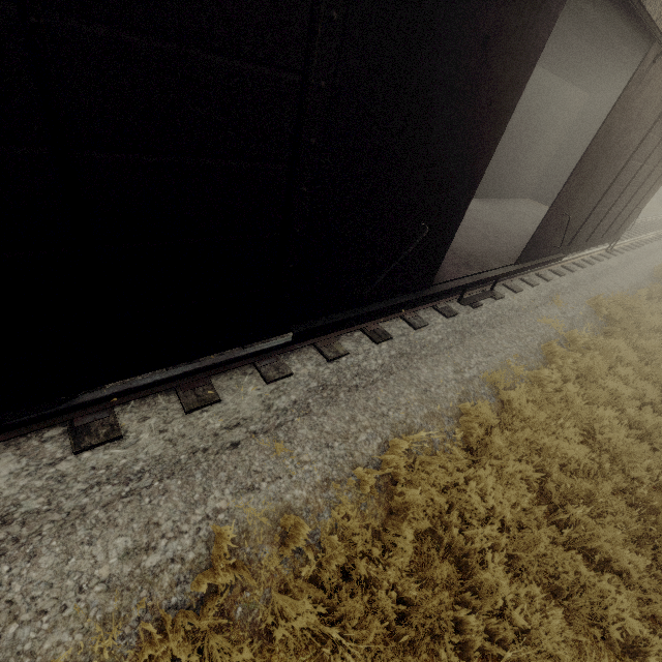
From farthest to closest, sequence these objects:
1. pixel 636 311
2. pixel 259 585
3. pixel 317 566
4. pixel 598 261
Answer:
pixel 598 261 > pixel 636 311 > pixel 317 566 > pixel 259 585

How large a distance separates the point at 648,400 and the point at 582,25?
7.09 m

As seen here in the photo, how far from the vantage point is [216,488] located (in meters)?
3.39

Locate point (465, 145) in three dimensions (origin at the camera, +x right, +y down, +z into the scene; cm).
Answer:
(137, -188, 336)

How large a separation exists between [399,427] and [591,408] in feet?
13.7

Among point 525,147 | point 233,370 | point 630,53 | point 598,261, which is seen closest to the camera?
point 233,370

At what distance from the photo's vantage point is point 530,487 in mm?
4625

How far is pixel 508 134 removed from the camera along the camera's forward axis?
948 cm

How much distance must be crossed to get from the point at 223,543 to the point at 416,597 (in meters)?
1.94

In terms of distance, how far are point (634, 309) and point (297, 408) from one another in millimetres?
11811

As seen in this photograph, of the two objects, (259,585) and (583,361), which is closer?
(259,585)

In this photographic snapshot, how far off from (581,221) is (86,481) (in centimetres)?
968

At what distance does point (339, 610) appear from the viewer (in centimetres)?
305

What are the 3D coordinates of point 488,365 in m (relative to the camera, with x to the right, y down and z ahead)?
(2.92, 0.64, 6.12)

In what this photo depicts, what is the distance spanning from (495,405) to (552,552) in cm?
238

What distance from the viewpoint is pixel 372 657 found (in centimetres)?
291

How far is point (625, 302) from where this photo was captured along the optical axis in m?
9.54

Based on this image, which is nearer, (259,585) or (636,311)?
(259,585)

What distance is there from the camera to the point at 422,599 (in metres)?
3.30

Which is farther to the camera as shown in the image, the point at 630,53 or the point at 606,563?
the point at 630,53

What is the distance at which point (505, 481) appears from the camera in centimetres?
411

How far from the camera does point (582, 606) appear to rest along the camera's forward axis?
3623 millimetres

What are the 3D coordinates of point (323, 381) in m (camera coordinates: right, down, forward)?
(-0.11, 0.71, 4.70)
